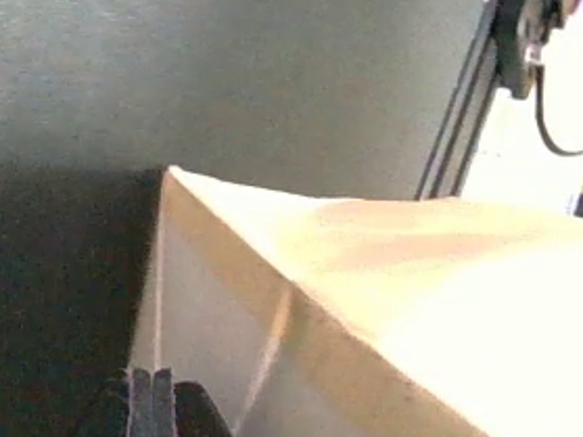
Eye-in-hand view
what is distance of the spot at pixel (450, 90) to the camera
Answer in inches. Reply in plain English.
The distance from the camera to the spot at pixel (450, 90) comes out to 12.0 in.

what is distance of the spot at pixel (65, 9) to the camera
Answer in inches. Reply in plain English.
The distance from the camera to the spot at pixel (65, 9) comes out to 4.1 in.

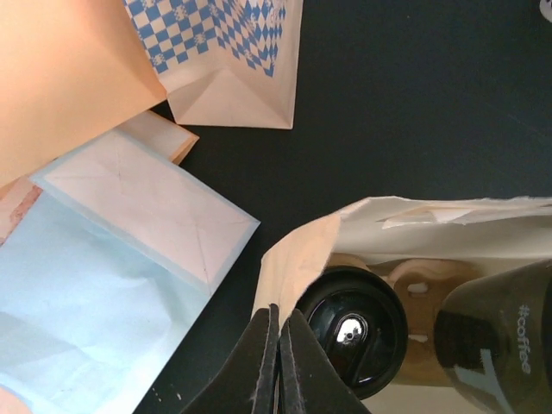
what is distance of the spot at pixel (289, 321) to the camera
Answer in inches. Reply in plain English.
The distance from the camera to the spot at pixel (289, 321) comes out to 3.2 in.

what is distance of the spot at pixel (105, 94) to the camera
Answer in inches. Reply in plain English.
The distance from the camera to the spot at pixel (105, 94) comes out to 13.6 in.

